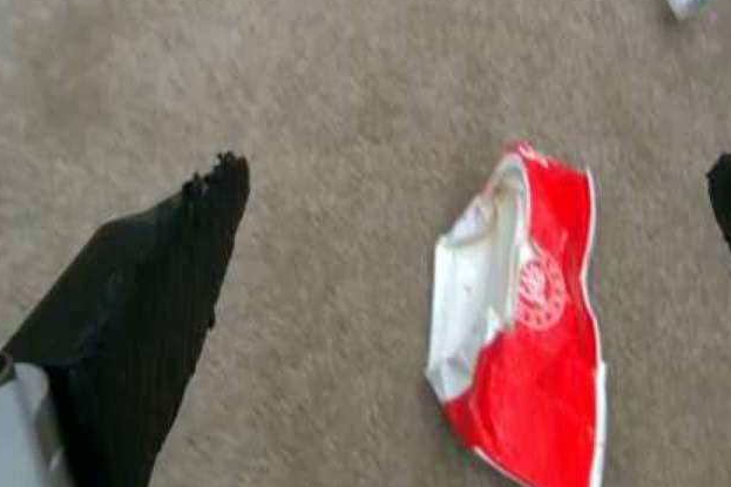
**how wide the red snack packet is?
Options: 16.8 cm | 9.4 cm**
9.4 cm

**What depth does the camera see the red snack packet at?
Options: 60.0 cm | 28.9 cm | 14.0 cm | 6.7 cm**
28.9 cm

